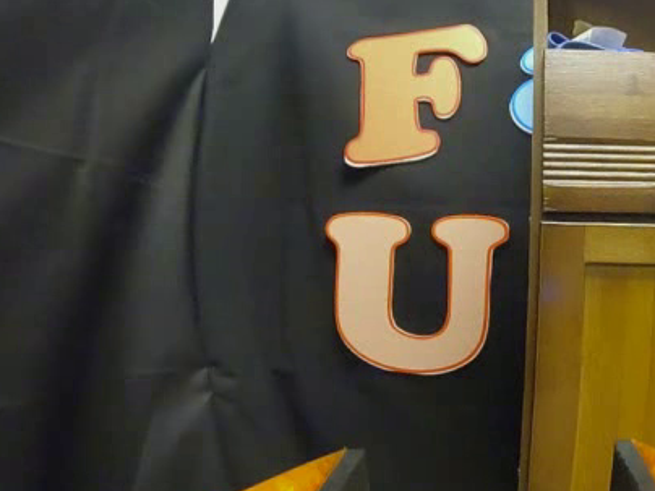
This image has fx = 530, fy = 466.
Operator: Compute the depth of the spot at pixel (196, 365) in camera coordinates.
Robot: Close to 92.7 cm.
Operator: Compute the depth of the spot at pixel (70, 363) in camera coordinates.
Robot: Close to 70.4 cm.
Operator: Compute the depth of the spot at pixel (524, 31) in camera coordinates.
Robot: Close to 84.2 cm.
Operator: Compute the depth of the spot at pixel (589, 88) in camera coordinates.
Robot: Close to 33.7 cm.
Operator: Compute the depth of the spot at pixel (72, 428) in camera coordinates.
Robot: Close to 67.8 cm.
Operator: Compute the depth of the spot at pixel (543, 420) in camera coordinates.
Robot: Close to 32.8 cm.
